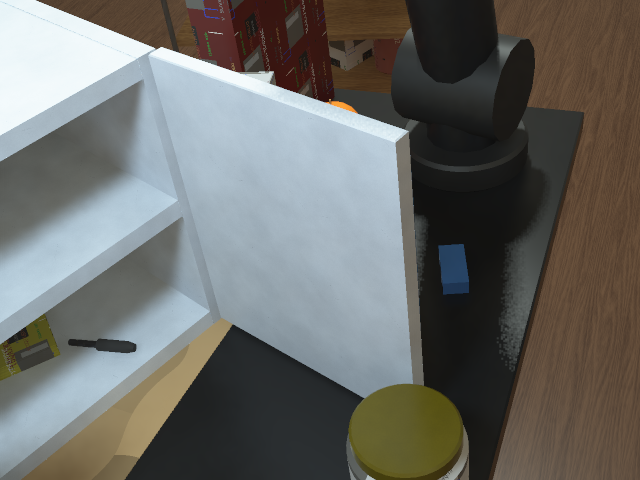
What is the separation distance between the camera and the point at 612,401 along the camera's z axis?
148.7cm

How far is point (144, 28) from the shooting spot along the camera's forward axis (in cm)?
280.3

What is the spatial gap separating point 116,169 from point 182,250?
0.307 ft

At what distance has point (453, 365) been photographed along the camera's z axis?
2.467 feet

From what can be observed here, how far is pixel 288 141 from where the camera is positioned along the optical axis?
1.932 ft

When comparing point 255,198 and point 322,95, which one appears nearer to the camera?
point 255,198

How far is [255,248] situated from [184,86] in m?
0.15

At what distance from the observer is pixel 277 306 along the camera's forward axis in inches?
29.05

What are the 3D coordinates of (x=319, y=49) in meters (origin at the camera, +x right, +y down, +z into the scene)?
(-0.001, -0.232, 1.042)

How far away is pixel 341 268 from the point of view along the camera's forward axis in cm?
63.8

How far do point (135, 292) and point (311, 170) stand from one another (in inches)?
12.81

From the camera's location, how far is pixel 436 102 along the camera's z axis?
2.901 feet

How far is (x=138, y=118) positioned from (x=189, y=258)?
0.15m

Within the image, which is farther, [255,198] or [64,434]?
[64,434]

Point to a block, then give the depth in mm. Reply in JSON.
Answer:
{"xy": [453, 269], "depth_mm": 822}

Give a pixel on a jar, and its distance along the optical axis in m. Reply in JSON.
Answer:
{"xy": [407, 436], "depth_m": 0.585}

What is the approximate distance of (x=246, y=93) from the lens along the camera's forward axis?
588 mm

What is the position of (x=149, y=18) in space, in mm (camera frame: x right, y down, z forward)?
(-568, -738, 2855)

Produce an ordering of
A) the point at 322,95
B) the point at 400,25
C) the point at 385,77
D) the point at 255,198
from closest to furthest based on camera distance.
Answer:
the point at 255,198 → the point at 322,95 → the point at 400,25 → the point at 385,77
